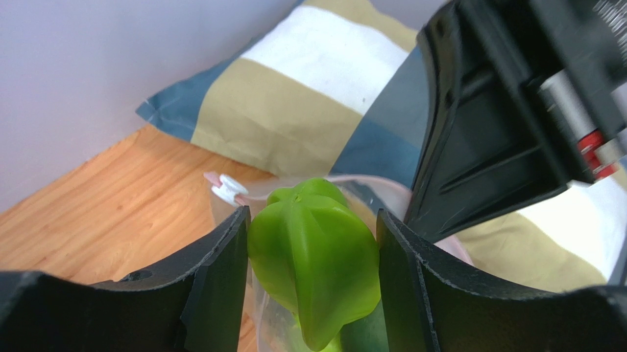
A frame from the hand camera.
<question>Estimate, in the real 3D scene, the distance from pixel <42, 62> to pixel <482, 104>. No need to be exact. Don't use digits.</question>
<answer>seventeen inches</answer>
<question>Give me the range from the camera to pixel <42, 62>. No need to be exact. Don't use digits.</question>
<answer>fourteen inches</answer>
<question>Would pixel <609, 117> be more than 2 inches from the camera in this shot? Yes or no?</question>
<answer>yes</answer>
<question>Does pixel <74, 160> or pixel <482, 104> sit farther from the camera?</question>
<answer>pixel <74, 160></answer>
